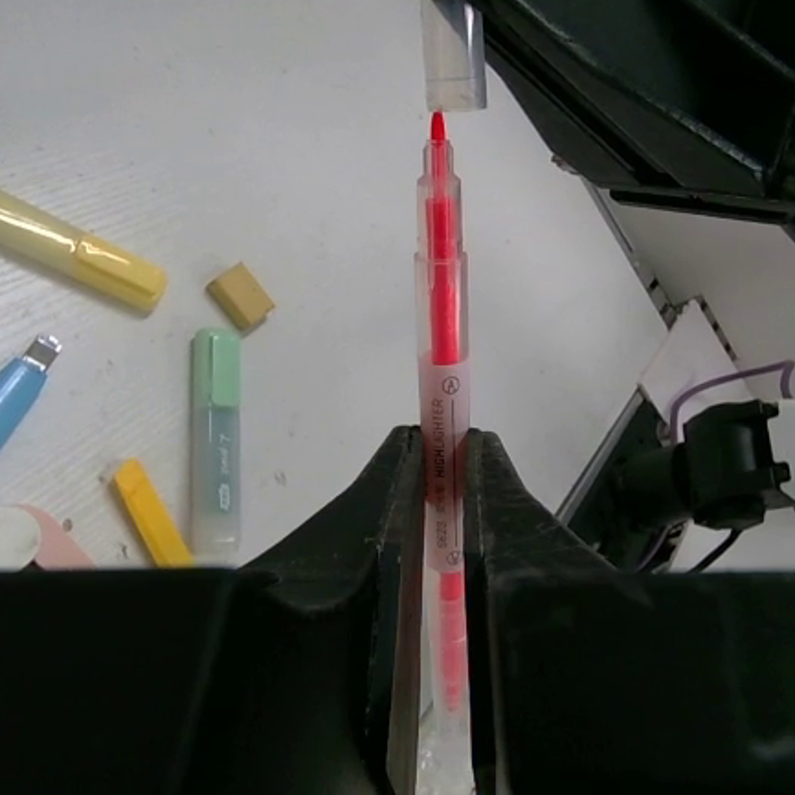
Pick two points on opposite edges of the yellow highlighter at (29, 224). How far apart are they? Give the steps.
Physical size ≈ 2.2 cm
Endpoints: (18, 251), (36, 209)
Apparent size = √((36 − 18)² + (251 − 209)²) = 46 px
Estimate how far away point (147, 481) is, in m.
0.337
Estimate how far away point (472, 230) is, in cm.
58.4
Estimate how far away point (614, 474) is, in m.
0.603
